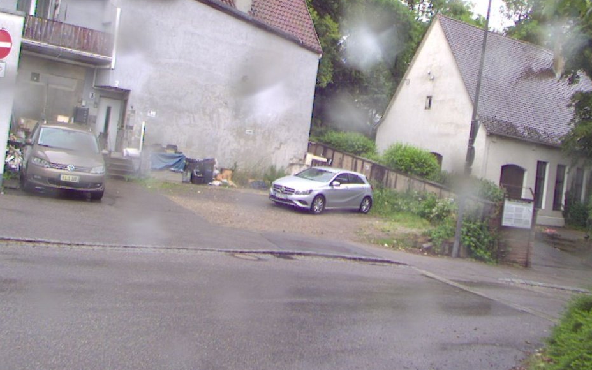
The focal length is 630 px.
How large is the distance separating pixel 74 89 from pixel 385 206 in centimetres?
1290

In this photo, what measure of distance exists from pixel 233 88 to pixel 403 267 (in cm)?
1480

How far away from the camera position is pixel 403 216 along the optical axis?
21.1m

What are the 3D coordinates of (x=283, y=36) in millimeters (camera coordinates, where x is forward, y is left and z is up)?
(27685, 533, 6334)

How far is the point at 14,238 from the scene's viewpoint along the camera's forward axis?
362 inches

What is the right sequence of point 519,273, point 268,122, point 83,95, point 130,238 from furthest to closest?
point 268,122
point 83,95
point 519,273
point 130,238

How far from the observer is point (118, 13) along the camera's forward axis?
24342mm

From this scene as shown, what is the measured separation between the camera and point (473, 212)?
19813mm

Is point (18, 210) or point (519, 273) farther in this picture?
point (519, 273)

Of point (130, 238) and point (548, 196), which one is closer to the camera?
point (130, 238)

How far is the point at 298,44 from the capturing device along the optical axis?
1108 inches

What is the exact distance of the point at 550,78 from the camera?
119 feet

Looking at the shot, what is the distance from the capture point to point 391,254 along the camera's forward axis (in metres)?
16.0

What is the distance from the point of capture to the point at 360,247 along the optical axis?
16.0 m

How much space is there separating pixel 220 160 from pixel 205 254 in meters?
15.9

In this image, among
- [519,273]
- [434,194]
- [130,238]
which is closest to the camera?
[130,238]

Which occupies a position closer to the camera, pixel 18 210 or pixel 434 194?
pixel 18 210

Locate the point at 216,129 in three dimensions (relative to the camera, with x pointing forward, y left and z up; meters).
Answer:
(26.69, 3.35, 2.28)

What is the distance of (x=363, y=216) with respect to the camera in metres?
21.7

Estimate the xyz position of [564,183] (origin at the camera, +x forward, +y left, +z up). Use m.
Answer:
(32.87, -14.15, 0.09)

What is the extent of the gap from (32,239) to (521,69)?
103ft

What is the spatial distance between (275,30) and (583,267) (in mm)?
15306

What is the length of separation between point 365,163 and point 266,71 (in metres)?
5.78
